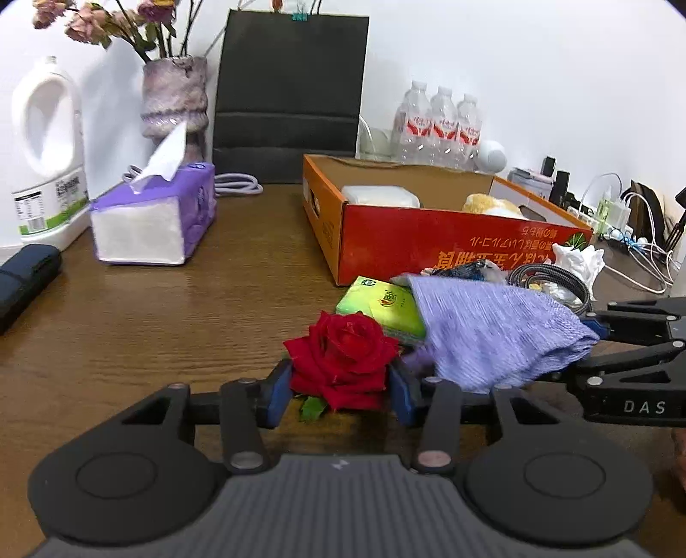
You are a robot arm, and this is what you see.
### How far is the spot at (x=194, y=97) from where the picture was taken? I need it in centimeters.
44.9 centimeters

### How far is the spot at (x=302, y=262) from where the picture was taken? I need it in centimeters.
29.8 centimeters

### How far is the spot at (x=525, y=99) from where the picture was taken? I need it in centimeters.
61.8 centimeters

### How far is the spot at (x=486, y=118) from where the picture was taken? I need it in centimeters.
64.4 centimeters

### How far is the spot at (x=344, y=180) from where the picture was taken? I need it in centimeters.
44.0 centimeters

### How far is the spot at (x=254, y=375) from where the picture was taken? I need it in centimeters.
17.8 centimeters

